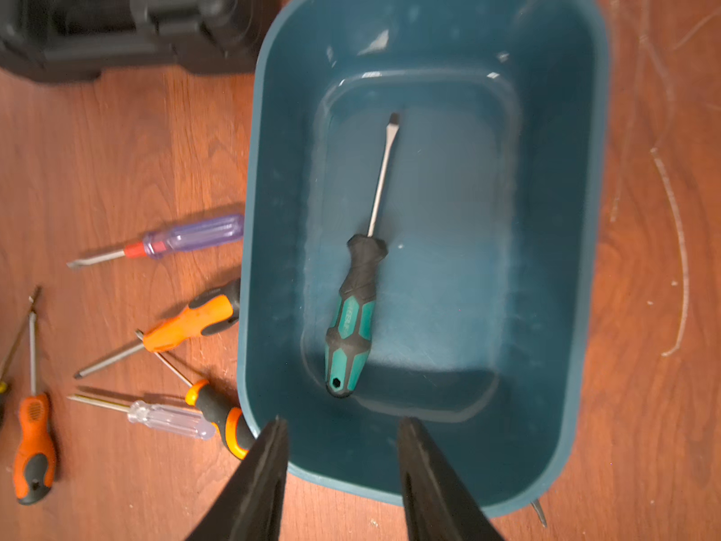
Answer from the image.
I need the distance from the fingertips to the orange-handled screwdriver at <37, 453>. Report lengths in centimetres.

It's 33.6cm.

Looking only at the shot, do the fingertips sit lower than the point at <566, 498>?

No.

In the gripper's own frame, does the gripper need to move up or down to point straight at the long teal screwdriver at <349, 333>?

It's down in the gripper's frame.

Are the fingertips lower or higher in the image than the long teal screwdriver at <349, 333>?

In the image, the fingertips appear lower than the long teal screwdriver at <349, 333>.

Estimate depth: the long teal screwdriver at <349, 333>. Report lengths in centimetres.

Estimated at 19.0cm.

